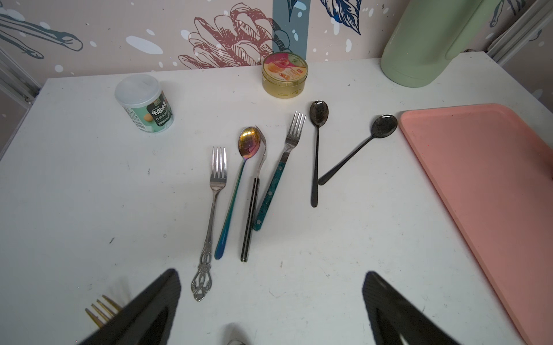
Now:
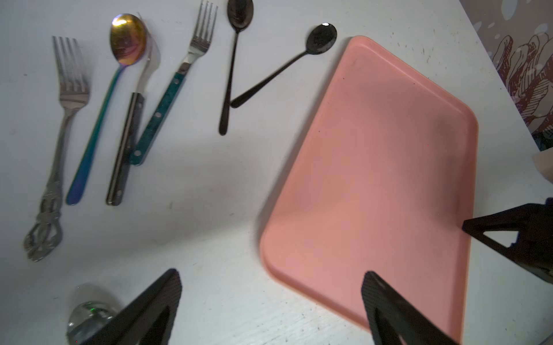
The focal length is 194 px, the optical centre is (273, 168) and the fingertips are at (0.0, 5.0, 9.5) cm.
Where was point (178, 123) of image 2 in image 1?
[282, 198]
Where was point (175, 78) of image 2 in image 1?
[279, 166]
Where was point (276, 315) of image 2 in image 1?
out of view
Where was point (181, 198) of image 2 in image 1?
[288, 259]
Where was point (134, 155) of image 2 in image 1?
[257, 223]
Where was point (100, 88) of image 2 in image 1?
[232, 175]
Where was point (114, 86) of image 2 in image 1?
[241, 174]
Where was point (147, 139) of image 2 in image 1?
[264, 211]
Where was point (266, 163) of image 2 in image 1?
[351, 231]
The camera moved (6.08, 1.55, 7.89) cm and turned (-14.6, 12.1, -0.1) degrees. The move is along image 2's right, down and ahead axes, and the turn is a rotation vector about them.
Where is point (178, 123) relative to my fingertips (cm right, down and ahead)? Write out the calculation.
Match in image 1: (282, 198)
Lens distortion: small
With the camera's turn undone = (282, 198) rotated by (14.6, -12.1, 0.1) degrees = (241, 148)
Shift in x = 241 − 178 = 63 px
Pixels from centre = 241 − 273 = -32 px
Depth = (focal length × move right − pixels from centre × move ahead) ÷ shift = (194 × 6.08 − (-32) × 7.89) ÷ 63 = (1179.52 − (-252.48)) ÷ 63 = 1432 ÷ 63 = 22.7 cm
Right of the camera ≈ -11.2 cm
Down from the camera ≈ -5.0 cm
Offset = (right, down, depth) − fingertips = (-11.2, -5.0, 22.7) − (0.0, 5.0, 9.5) = (-11.2, -10.0, 13.2) cm
Between the fingers? no
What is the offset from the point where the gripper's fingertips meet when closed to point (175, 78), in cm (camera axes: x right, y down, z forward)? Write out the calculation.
Match in image 1: (279, 166)
Lens distortion: small
With the camera's turn undone = (279, 166) rotated by (14.6, -12.1, 0.1) degrees = (237, 115)
Shift in x = 237 − 175 = 62 px
Pixels from centre = 237 − 273 = -36 px
Depth = (focal length × move right − pixels from centre × move ahead) ÷ shift = (194 × 6.08 − (-36) × 7.89) ÷ 62 = (1179.52 − (-284.04)) ÷ 62 = 1463.56 ÷ 62 = 23.6 cm
Right of the camera ≈ -12.0 cm
Down from the camera ≈ -10.2 cm
Offset = (right, down, depth) − fingertips = (-12.0, -10.2, 23.6) − (0.0, 5.0, 9.5) = (-12.0, -15.2, 14.1) cm
Between the fingers? no
